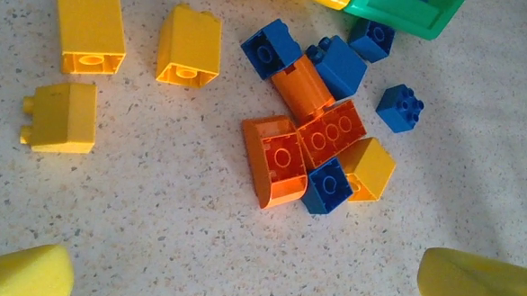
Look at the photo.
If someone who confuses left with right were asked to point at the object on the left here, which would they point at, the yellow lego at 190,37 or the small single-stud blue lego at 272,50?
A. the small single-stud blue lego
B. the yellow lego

A

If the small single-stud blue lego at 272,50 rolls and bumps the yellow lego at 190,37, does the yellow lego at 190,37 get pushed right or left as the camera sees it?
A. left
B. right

A

